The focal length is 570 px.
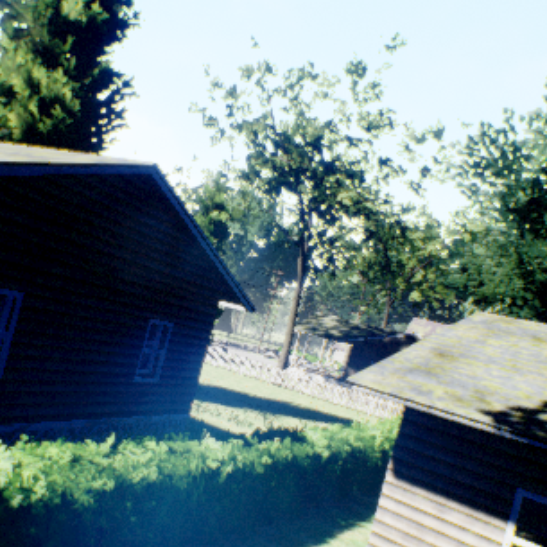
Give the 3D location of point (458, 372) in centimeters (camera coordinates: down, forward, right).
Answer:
(180, 1046, 328)

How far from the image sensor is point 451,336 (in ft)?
41.8

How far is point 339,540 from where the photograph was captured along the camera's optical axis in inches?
484

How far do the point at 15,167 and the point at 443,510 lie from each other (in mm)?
8971

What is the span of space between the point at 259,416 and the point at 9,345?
1736 centimetres

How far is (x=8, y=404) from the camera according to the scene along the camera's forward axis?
1016 cm

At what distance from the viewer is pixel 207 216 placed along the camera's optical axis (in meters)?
53.6

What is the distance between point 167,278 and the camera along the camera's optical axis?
1401cm

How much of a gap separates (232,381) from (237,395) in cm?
641

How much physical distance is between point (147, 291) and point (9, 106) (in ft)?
44.4

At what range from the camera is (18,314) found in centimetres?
1004

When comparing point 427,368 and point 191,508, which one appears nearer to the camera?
point 191,508

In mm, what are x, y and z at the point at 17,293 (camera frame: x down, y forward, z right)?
(363, 9909, -4584)

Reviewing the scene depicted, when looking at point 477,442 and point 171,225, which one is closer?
point 477,442

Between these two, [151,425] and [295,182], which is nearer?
[151,425]

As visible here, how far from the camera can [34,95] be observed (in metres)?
22.1

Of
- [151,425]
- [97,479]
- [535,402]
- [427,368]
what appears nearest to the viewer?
[97,479]

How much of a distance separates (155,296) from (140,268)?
0.99 meters

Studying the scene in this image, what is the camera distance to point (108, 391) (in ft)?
41.7

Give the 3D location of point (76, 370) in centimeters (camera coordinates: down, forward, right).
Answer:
(205, 1164, -416)

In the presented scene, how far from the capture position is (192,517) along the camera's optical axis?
363 inches

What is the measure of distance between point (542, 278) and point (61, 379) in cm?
3911

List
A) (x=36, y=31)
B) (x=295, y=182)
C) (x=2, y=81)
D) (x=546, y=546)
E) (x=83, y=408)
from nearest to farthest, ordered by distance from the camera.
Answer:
(x=83, y=408)
(x=546, y=546)
(x=2, y=81)
(x=36, y=31)
(x=295, y=182)
